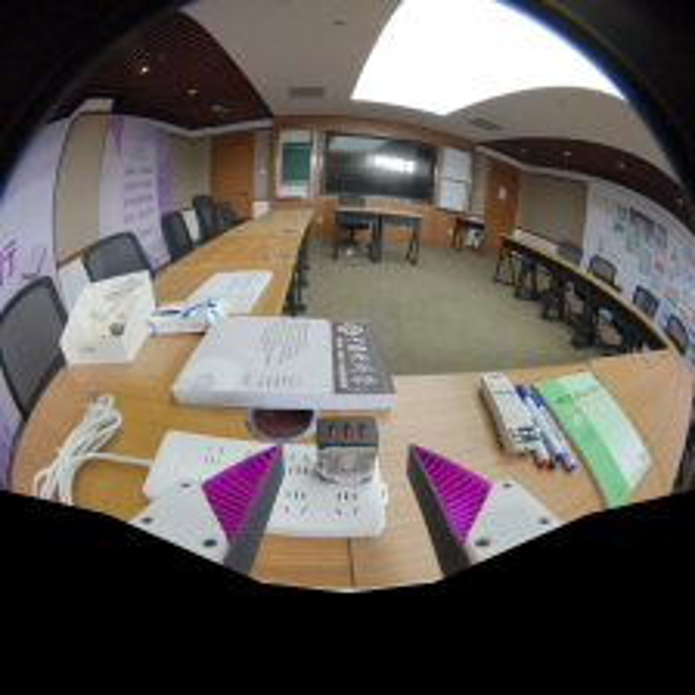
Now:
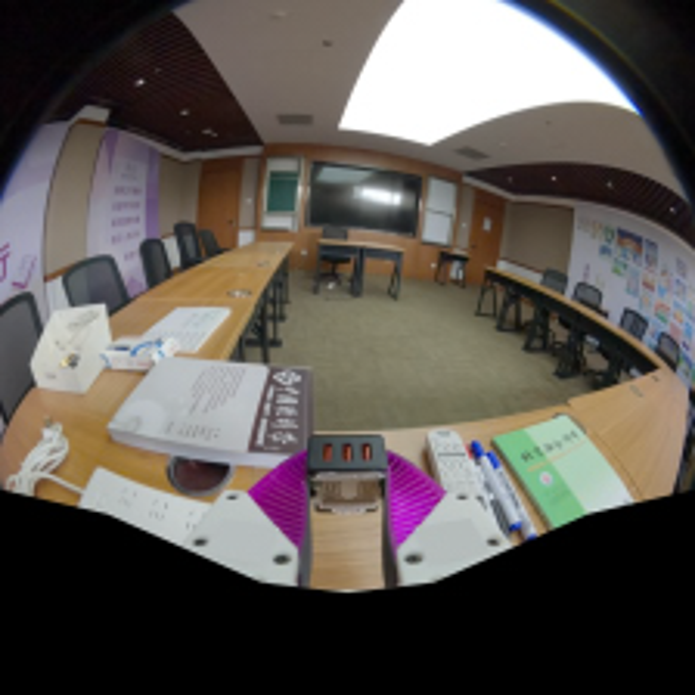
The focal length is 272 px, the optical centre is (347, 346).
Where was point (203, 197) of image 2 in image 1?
[214, 171]
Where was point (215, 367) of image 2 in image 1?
[277, 323]
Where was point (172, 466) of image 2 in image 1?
[251, 419]
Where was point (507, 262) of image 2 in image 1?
[522, 231]
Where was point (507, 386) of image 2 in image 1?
[526, 352]
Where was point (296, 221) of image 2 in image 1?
[311, 190]
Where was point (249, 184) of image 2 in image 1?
[262, 156]
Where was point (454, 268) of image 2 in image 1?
[470, 235]
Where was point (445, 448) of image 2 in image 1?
[498, 387]
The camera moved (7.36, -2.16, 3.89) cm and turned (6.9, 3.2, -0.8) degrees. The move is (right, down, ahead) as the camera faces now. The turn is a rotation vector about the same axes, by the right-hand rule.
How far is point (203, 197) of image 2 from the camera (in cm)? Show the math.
In image 1: (214, 171)
Lens distortion: too large to triangulate
Estimated depth ≈ 431.0 cm
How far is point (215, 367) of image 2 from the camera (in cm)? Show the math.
In image 1: (277, 323)
Lens distortion: too large to triangulate
Estimated depth ≈ 40.8 cm
